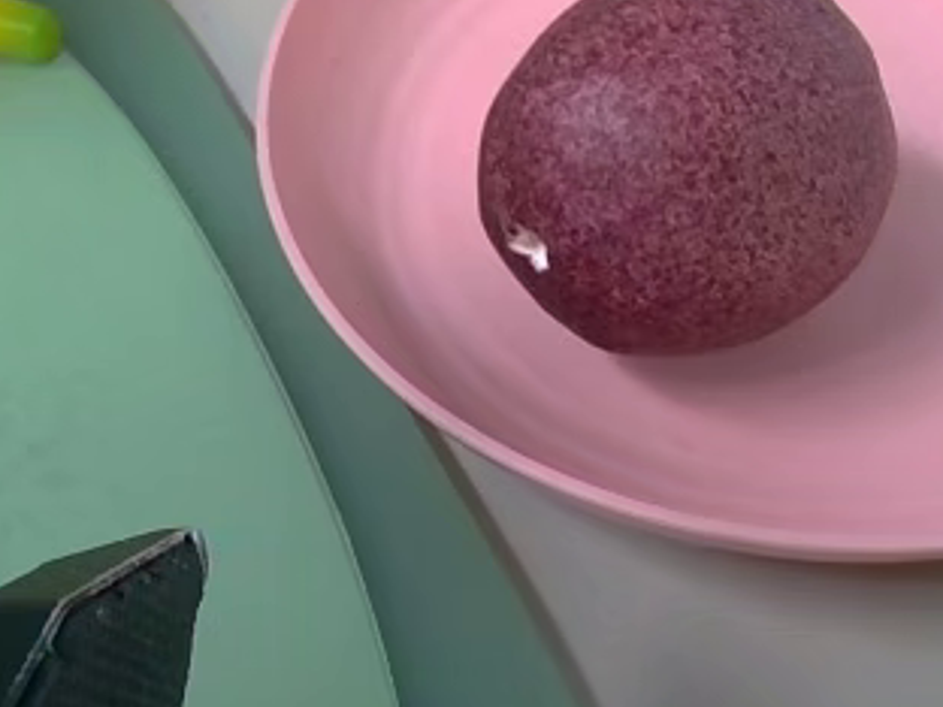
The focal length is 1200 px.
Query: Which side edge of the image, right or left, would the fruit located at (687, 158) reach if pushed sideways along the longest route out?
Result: Left
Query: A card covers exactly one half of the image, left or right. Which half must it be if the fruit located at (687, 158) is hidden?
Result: Right
